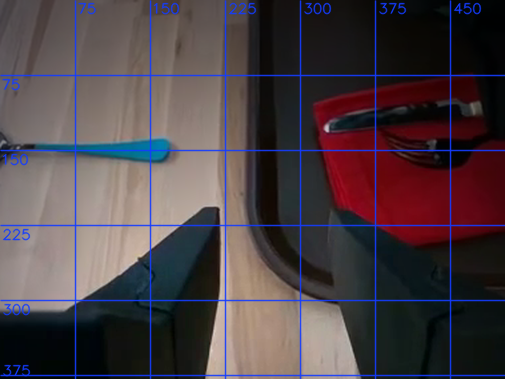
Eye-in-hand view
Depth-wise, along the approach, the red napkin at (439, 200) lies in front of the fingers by 15.9 cm.
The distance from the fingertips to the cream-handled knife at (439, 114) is 24.6 cm.
